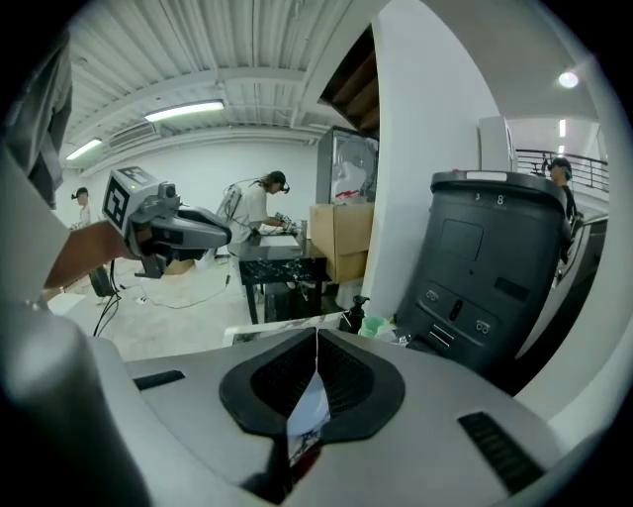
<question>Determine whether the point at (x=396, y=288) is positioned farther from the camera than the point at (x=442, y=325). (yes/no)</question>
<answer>yes</answer>
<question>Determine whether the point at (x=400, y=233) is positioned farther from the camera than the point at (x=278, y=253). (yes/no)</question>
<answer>no</answer>
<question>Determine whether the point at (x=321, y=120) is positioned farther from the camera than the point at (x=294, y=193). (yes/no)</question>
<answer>no</answer>
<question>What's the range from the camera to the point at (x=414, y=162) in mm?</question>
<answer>~636 mm</answer>
